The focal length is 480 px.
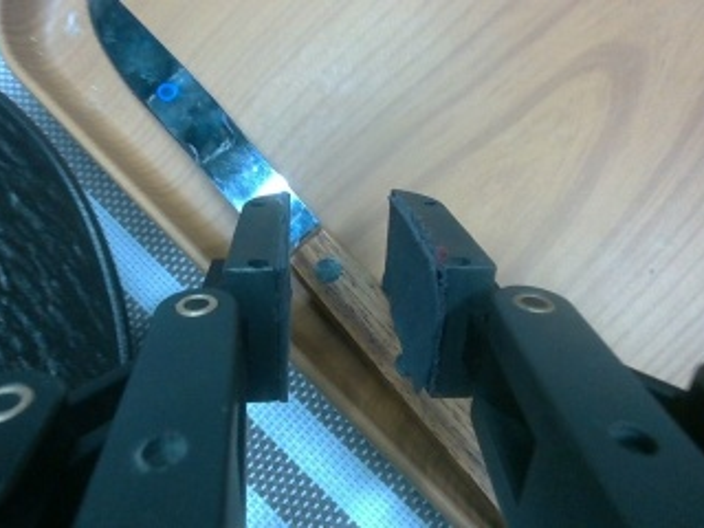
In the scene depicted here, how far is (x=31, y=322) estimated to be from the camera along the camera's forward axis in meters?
0.11

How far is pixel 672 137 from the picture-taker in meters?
0.14

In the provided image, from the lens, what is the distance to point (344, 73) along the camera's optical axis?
13.2 centimetres

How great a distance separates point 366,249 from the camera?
130mm

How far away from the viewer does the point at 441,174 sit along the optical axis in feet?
0.43

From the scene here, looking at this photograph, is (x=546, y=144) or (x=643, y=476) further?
(x=546, y=144)

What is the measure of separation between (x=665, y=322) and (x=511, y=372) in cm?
8.8

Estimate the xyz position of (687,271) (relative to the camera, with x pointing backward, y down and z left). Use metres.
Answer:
(-0.135, 0.002, -0.090)

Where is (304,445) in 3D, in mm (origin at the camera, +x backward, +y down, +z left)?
(-125, 48, 13)

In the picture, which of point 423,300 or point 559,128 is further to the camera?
point 559,128

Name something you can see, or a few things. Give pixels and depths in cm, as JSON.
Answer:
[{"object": "knife", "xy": [304, 225], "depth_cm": 11.1}]

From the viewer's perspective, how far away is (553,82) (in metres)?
0.14

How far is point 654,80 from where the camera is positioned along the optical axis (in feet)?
0.45

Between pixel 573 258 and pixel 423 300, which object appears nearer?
pixel 423 300

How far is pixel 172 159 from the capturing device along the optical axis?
0.439 feet

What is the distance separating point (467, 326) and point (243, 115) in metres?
0.09

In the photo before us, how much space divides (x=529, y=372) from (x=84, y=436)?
0.199ft

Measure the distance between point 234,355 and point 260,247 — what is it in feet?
0.08
